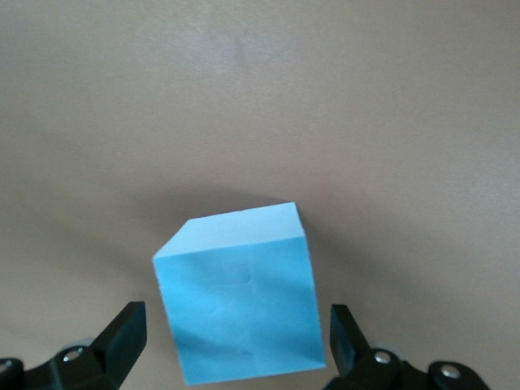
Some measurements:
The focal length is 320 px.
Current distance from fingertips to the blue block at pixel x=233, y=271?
2.0 inches
